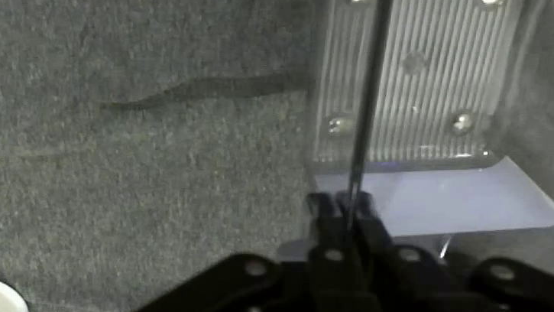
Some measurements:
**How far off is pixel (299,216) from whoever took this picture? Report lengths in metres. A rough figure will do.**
Approximately 0.31 m.

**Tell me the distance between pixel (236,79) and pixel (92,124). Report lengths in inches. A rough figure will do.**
Approximately 3 in.

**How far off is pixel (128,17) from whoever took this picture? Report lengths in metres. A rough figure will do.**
Approximately 0.24 m.

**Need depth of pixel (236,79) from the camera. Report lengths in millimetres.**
Approximately 267 mm.

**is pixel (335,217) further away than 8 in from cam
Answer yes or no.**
No.

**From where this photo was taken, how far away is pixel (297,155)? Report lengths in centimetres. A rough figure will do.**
Approximately 29 cm.

